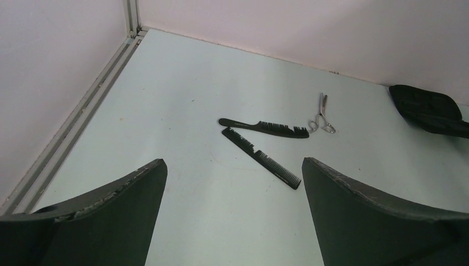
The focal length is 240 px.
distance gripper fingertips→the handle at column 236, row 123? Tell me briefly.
Close to 14 inches.
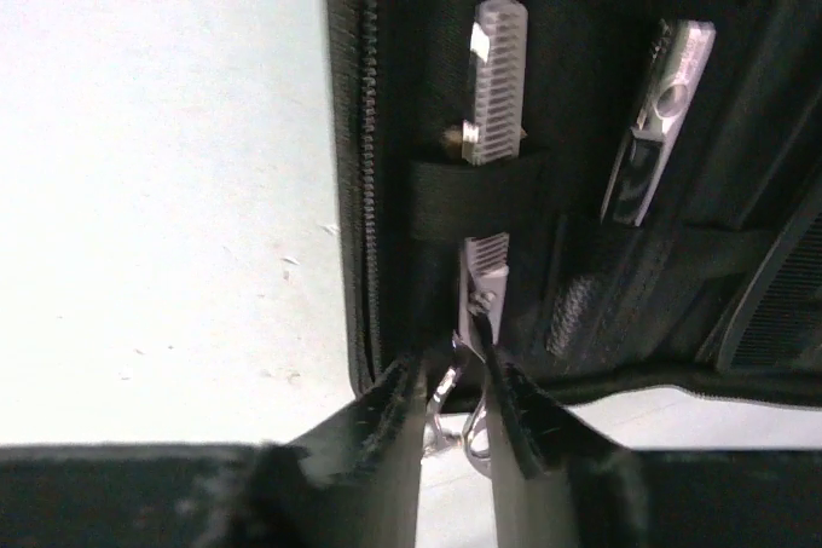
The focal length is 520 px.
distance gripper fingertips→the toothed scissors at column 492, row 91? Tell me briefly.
Close to 3 inches.
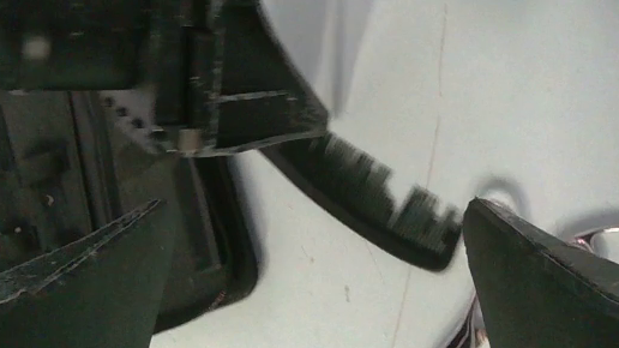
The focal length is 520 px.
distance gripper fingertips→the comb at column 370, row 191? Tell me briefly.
Close to 5 inches.
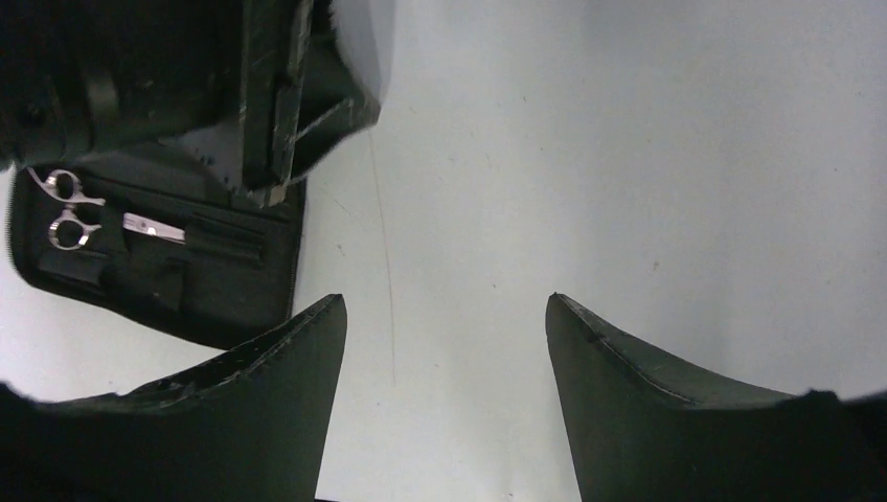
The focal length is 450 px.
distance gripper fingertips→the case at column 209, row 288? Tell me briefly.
Close to 8 inches.
